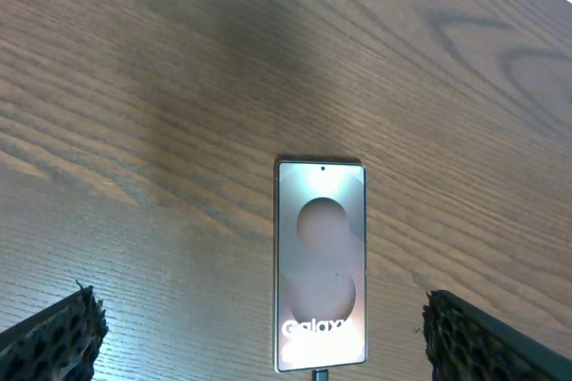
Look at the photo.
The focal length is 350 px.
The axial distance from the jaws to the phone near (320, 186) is 176 millimeters.
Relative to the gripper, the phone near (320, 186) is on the right.
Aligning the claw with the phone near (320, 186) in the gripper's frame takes 52 millimeters right and 45 millimeters down.
